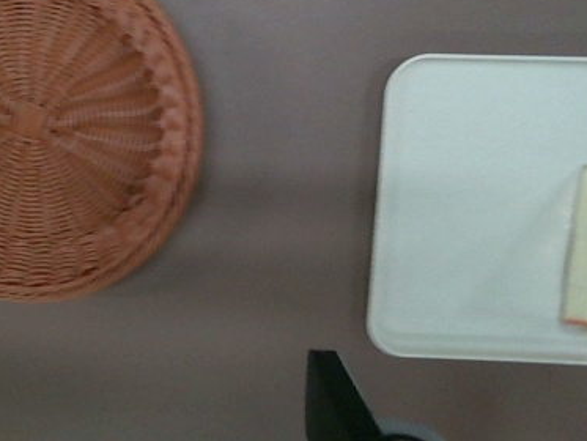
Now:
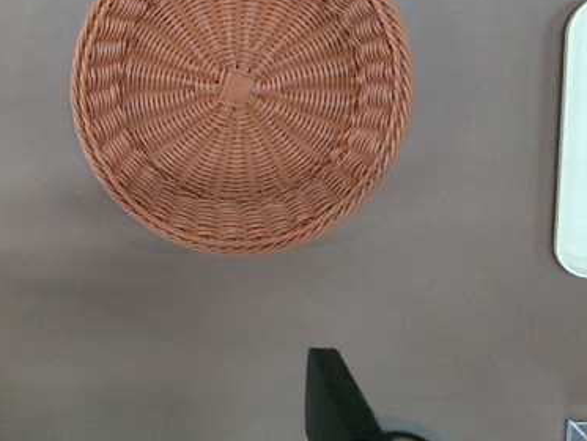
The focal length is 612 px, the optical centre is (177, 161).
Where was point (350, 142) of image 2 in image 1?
[147, 189]
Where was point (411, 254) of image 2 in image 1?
[218, 313]
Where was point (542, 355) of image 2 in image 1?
hidden
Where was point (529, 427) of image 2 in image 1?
out of view
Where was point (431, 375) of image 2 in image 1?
out of view
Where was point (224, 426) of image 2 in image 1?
out of view
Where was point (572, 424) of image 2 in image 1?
out of view
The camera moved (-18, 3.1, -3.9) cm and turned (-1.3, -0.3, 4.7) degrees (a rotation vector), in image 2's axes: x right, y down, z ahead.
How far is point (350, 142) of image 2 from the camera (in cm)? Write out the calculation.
Match in image 1: (147, 189)
Lens distortion: small
Corrected for the turn = (147, 189) rotated by (1.3, 0.3, -4.7) degrees = (152, 177)
Shift in x = 152 - 350 = -198 px
Pixels from centre = 152 - 177 = -25 px
Depth = (focal length · move right - pixels from centre · move ahead) / shift = (612 · (-18) - (-25) · (-3.9)) / (-198) = (-11016 - 97.5) / (-198) = -11113.5 / (-198) = 56.1 cm
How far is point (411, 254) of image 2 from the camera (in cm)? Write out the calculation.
Match in image 1: (218, 313)
Lens distortion: small
Corrected for the turn = (218, 313) rotated by (1.3, 0.3, -4.7) degrees = (233, 294)
Shift in x = 233 - 411 = -178 px
Pixels from centre = 233 - 177 = 56 px
Depth = (focal length · move right - pixels from centre · move ahead) / shift = (612 · (-18) - 56 · (-3.9)) / (-178) = (-11016 - (-218.4)) / (-178) = -10797.6 / (-178) = 60.7 cm
